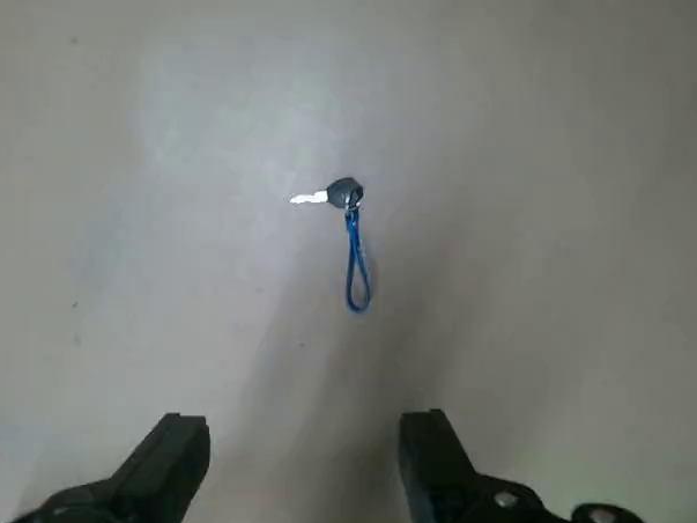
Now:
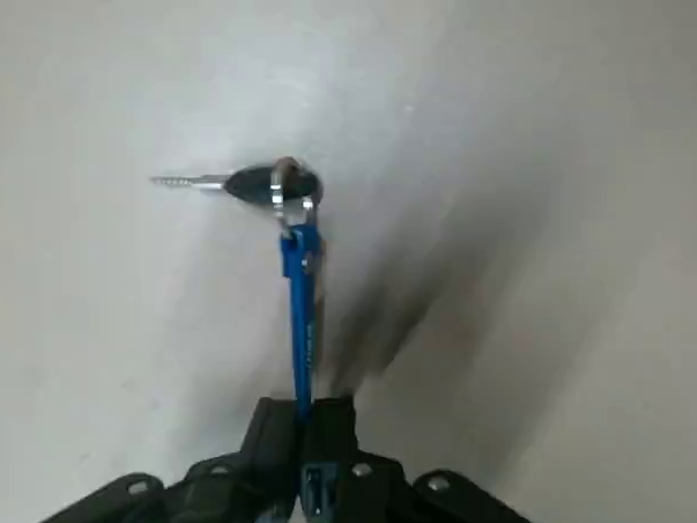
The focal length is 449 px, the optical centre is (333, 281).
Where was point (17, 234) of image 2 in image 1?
[220, 220]
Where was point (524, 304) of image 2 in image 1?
[435, 245]
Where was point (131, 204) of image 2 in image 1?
[268, 206]
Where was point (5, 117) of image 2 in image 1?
[218, 172]
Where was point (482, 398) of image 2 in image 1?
[419, 287]
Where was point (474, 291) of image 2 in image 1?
[413, 239]
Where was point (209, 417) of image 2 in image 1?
[300, 299]
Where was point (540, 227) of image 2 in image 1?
[439, 211]
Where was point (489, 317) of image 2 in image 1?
[420, 251]
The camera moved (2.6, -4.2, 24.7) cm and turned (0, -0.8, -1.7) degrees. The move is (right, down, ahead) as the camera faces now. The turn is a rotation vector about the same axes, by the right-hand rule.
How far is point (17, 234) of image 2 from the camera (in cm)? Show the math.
Same point in image 1: (220, 220)
Lens distortion: small
With the camera's turn undone = (220, 220) rotated by (0, 0.8, 1.7) degrees = (228, 217)
Parallax in x = 228 - 17 = 211 px
Pixels from centre = 228 - 333 = -105 px
Depth = (focal length × move right - pixels from centre × move ahead) / parallax = (449 × 2.6 - (-105) × 24.7) / 211 = (1167.4 - (-2593.5)) / 211 = 3760.9 / 211 = 17.8 cm
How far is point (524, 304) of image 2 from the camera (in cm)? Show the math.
Same point in image 1: (435, 245)
Lens distortion: small
With the camera's turn undone = (435, 245) rotated by (0, 0.8, 1.7) degrees = (443, 248)
Parallax in x = 443 - 524 = -81 px
Pixels from centre = 443 - 333 = 110 px
Depth = (focal length × move right - pixels from centre × move ahead) / parallax = (449 × 2.6 - 110 × 24.7) / (-81) = (1167.4 - 2717) / (-81) = -1549.6 / (-81) = 19.1 cm
